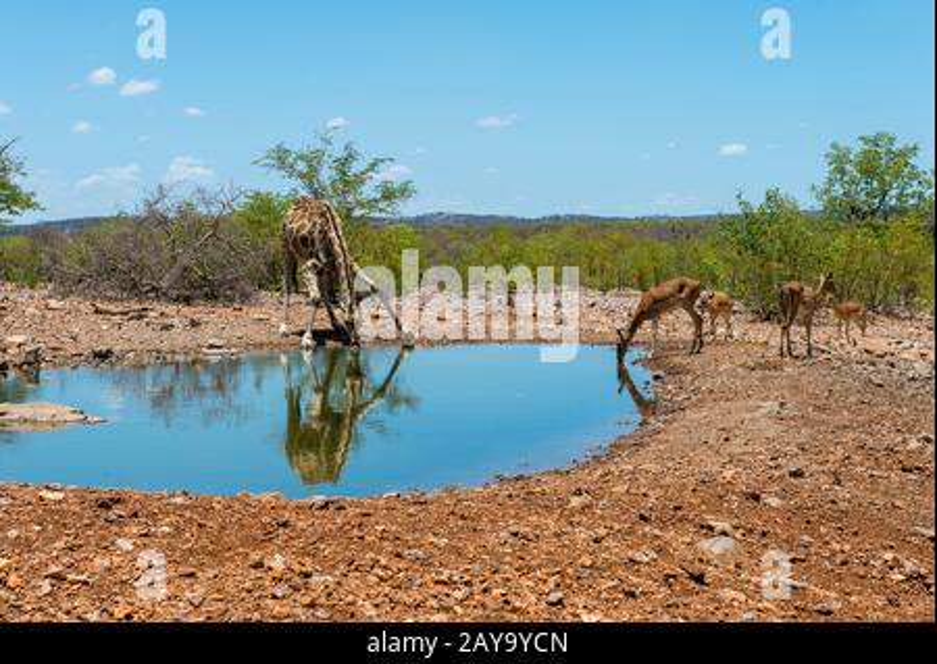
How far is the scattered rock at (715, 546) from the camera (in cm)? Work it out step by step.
Edges: (699, 546), (735, 542)
Real size ≈ 18.8 cm
Size in the image = √((735 − 699)² + (546 − 542)²) = 36 px
Focal length ≈ 970 px
Depth = focal length × real size ÷ size in the image = 970 × 18.8 ÷ 36 = 506.6 cm
